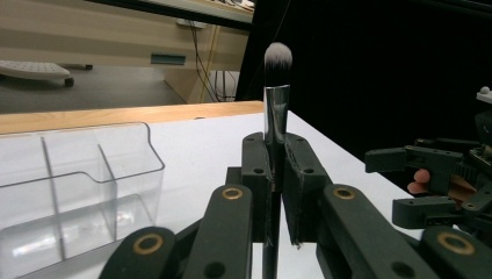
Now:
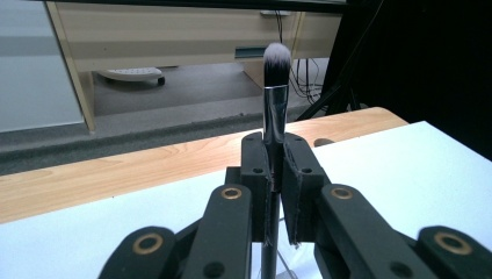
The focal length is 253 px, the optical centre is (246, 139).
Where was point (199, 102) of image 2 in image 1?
[111, 106]
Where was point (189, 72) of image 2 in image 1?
[104, 76]
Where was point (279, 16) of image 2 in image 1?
[193, 28]
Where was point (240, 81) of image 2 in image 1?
[160, 90]
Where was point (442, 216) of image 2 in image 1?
hidden
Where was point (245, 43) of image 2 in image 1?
[161, 50]
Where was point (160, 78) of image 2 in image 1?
[68, 79]
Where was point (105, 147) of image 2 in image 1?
out of view
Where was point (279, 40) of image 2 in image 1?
[194, 50]
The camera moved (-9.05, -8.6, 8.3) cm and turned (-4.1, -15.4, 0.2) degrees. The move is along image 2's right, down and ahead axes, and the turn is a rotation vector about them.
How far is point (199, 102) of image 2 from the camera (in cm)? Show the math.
Match in image 1: (111, 106)
Lens distortion: small
Corrected for the turn = (111, 106) rotated by (4.1, 15.4, -0.2) degrees = (188, 92)
Parallax in x = 188 - 199 = -11 px
Pixels from centre = 188 - 246 = -58 px
Depth = (focal length × move right - pixels from centre × move ahead) / parallax = (253 × (-9.05) - (-58) × 8.3) / (-11) = (-2289.65 - (-481.4)) / (-11) = -1808.25 / (-11) = 164.4 cm
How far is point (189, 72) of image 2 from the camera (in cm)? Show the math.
Match in image 1: (104, 76)
Lens distortion: small
Corrected for the turn = (104, 76) rotated by (4.1, 15.4, -0.2) degrees = (181, 64)
Parallax in x = 181 - 189 = -8 px, too small to triangulate
Depth ≈ 197.9 cm
